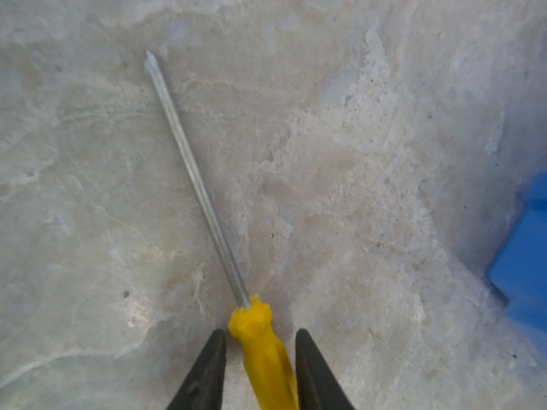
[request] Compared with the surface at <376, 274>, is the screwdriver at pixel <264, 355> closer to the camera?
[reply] Yes.
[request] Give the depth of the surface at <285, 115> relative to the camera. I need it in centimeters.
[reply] 9.7
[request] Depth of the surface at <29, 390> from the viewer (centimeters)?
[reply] 8.1
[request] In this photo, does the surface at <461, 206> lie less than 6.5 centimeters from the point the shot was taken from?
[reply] No.
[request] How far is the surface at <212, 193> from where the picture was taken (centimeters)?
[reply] 9.2
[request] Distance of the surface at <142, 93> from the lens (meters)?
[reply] 0.083
